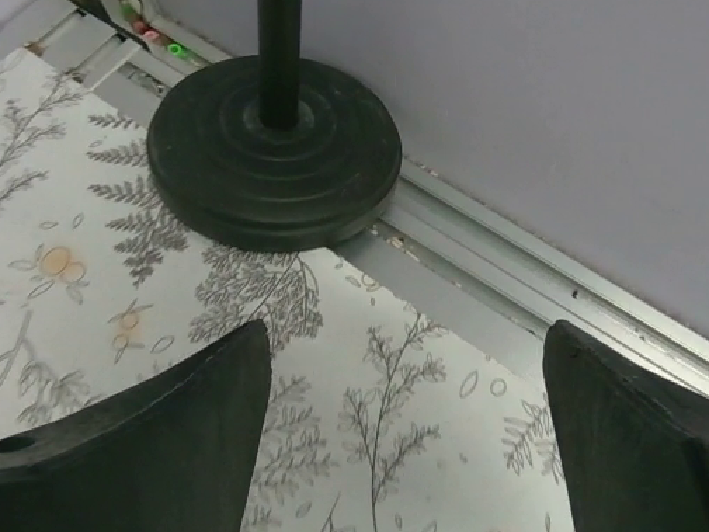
camera to pixel <469, 157> distance pls
Roughly 10.6 inches
is pixel <522, 68> further away than 4 inches from cam
Yes
How far into the scene is pixel <542, 529>, counting from the camera?
Roughly 8.2 inches
Tell me the distance between the camera and pixel <294, 239>.
Roughly 9.8 inches
Give me the difference in range between pixel <285, 340> and pixel <216, 351>, the first being farther.
Roughly 4.7 inches
is the camera less than 20 inches away from pixel <563, 281>
Yes
